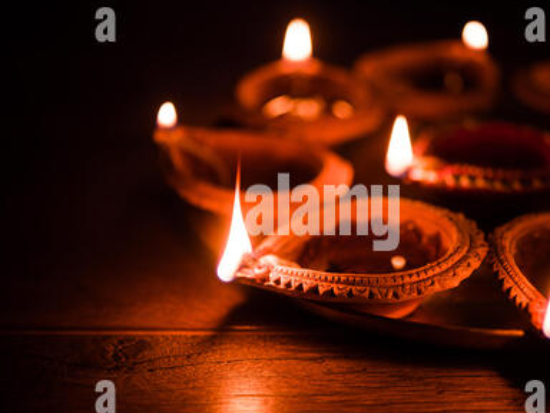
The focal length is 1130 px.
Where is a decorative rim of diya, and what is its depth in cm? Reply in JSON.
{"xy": [375, 284], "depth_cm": 34.1}
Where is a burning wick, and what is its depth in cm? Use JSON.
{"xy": [235, 241], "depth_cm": 35.4}
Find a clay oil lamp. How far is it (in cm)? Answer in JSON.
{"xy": [358, 261], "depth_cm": 37.9}
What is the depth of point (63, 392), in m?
0.34
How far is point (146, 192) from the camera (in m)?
0.43
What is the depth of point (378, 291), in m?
0.34
